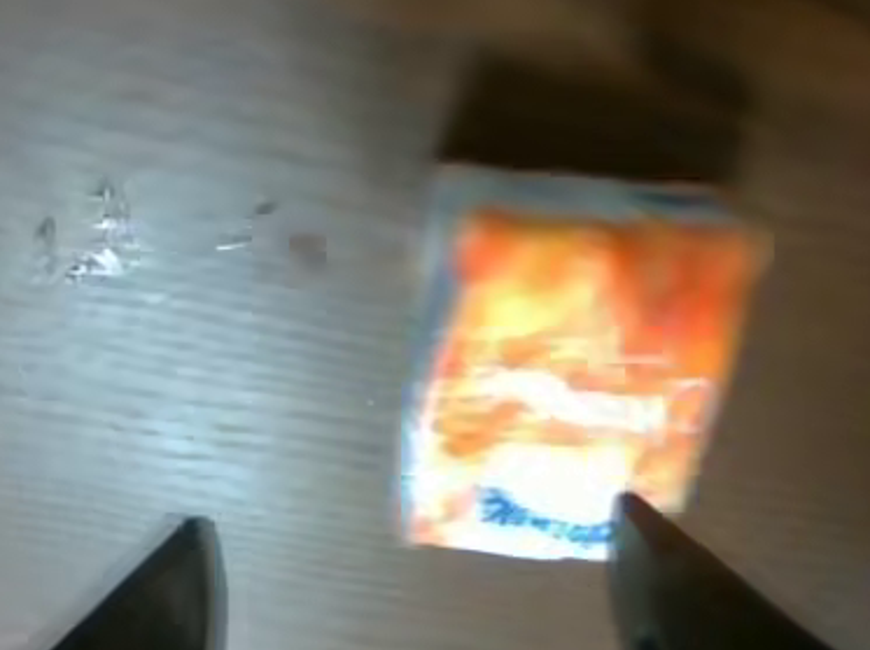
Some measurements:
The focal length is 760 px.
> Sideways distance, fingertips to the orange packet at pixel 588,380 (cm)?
3.2cm right
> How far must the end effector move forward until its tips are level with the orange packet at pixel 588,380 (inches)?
1.5in
